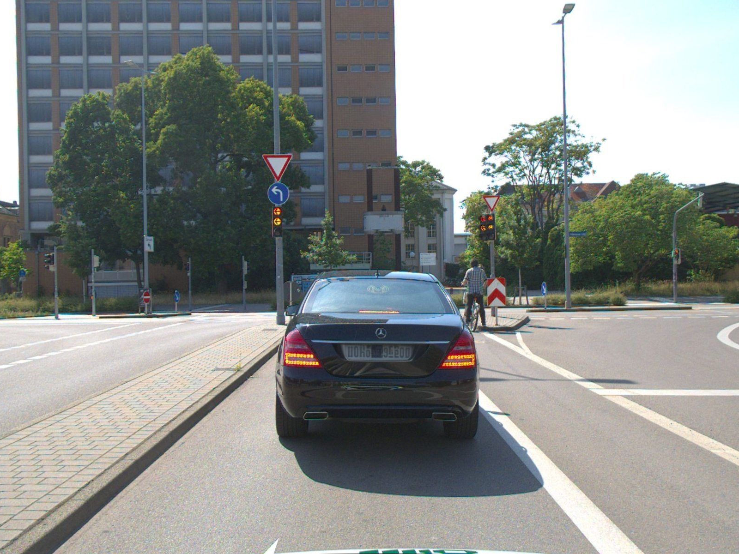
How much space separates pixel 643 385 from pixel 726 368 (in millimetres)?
2767

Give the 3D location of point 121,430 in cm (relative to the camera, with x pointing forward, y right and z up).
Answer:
(656, -217, -129)

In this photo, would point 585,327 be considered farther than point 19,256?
No

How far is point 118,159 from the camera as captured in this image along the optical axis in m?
56.6

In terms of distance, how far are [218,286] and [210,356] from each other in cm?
5251

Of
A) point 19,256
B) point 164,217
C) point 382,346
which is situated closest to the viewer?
point 382,346

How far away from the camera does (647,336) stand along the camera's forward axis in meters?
18.1

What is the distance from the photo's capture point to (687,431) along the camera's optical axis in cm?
730

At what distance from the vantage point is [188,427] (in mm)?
7088

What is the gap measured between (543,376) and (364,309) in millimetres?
5680

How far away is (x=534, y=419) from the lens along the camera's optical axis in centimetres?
782

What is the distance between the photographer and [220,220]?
60.1 meters

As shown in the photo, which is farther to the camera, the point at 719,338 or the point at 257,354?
the point at 719,338

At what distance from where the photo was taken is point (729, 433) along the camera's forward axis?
720 centimetres

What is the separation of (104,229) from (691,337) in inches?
1978

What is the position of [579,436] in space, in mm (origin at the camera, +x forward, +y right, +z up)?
(7070, 1997, -1439)

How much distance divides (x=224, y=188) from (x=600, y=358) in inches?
1875

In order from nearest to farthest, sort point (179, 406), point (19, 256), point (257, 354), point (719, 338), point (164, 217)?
point (179, 406) < point (257, 354) < point (719, 338) < point (164, 217) < point (19, 256)

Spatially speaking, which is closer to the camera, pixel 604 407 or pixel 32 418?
pixel 32 418

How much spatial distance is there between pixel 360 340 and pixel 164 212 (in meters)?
53.2

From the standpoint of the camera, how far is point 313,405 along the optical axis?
19.6 ft

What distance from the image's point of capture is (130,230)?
181 ft

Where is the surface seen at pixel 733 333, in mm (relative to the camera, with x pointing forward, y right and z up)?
(18461, 9055, -1333)
